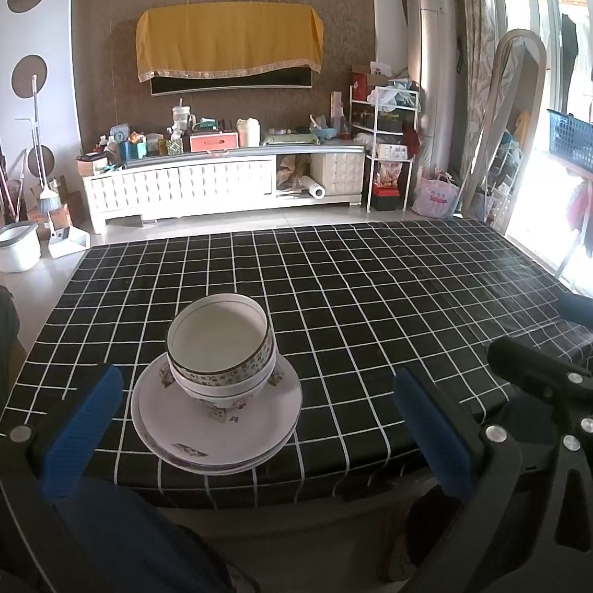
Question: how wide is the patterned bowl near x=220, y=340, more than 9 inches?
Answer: no

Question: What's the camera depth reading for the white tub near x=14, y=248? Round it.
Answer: ~54 inches

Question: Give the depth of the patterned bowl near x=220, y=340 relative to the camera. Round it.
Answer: ~12 inches

